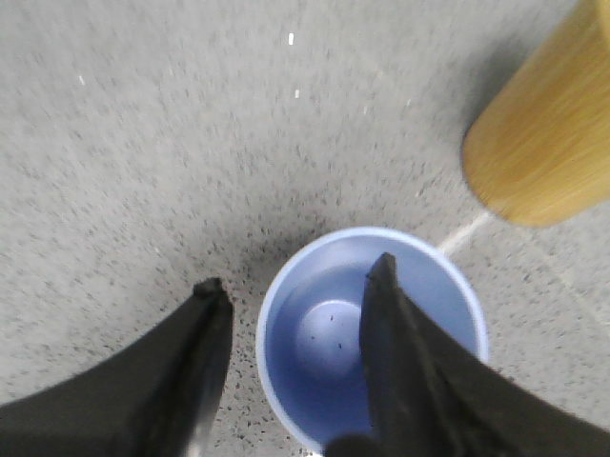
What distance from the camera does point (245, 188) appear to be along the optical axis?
28.3cm

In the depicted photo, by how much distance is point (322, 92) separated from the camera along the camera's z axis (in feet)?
0.997

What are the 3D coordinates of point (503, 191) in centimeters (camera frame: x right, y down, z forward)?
(11.0, -0.9, 26.1)

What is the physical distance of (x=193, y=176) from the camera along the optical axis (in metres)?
0.283

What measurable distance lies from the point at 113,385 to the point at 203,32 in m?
0.285

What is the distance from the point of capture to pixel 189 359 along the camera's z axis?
8.3cm

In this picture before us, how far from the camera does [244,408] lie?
246 millimetres

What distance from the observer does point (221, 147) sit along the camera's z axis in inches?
11.41

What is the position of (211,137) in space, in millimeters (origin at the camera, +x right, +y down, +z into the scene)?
(-59, -44, 291)

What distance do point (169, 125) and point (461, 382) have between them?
25.7 centimetres

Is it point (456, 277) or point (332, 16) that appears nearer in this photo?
point (456, 277)

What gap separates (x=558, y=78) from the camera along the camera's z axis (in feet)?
0.625

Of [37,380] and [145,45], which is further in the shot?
[145,45]

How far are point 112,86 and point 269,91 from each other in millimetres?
99

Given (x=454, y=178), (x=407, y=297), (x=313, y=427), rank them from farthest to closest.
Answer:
(x=454, y=178), (x=313, y=427), (x=407, y=297)

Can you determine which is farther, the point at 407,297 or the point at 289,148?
the point at 289,148

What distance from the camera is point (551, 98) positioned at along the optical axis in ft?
0.647

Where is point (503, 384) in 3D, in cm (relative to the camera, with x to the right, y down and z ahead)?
(3.1, 2.8, 7.4)

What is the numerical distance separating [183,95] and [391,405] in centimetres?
25.1

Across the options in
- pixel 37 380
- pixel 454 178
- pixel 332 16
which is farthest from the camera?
pixel 332 16

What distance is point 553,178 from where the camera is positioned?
0.738 ft

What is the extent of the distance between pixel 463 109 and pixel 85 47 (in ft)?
0.816

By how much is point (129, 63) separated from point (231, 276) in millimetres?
155
